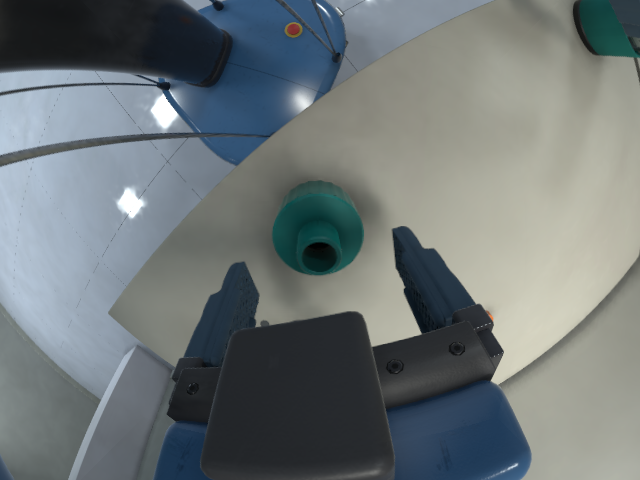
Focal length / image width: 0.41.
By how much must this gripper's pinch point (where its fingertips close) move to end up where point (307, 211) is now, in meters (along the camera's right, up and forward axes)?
(-0.010, 0.035, 0.026)

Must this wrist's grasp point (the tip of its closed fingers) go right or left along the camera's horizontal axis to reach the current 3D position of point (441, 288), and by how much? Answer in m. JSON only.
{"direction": "right", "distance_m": 0.047}

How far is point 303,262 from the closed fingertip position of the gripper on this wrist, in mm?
19

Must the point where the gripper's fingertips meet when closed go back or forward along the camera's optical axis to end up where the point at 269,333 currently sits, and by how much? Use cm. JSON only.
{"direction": "back", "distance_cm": 10.4}

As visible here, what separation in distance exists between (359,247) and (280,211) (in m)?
0.065

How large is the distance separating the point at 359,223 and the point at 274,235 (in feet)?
0.206

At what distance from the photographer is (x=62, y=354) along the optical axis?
1699 millimetres

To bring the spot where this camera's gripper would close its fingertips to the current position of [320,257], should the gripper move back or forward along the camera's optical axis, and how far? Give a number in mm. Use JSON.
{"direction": "forward", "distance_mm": 34}

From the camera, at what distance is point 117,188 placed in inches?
38.45

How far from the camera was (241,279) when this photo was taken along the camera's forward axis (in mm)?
143

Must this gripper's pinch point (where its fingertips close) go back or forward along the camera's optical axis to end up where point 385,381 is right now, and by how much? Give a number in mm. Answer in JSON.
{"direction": "back", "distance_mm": 99}

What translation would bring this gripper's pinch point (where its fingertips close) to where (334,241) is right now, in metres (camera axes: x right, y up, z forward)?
(0.008, 0.014, 0.008)

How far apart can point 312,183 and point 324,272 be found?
0.074 meters

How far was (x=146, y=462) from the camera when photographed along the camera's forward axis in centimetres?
89.9

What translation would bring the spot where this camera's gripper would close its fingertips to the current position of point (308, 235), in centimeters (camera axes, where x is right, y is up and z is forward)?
(-0.8, 1.8, 1.1)

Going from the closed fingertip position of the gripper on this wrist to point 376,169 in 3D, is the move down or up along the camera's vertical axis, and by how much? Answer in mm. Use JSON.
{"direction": "up", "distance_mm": 73}

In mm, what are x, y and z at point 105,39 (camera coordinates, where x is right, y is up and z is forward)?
(-263, 246, 173)

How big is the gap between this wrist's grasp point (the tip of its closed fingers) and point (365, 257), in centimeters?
10.0

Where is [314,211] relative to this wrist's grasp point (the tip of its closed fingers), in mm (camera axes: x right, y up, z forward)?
(-5, 35, 26)

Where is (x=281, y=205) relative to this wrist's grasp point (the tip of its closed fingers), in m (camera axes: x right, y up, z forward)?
(-0.031, 0.041, 0.041)
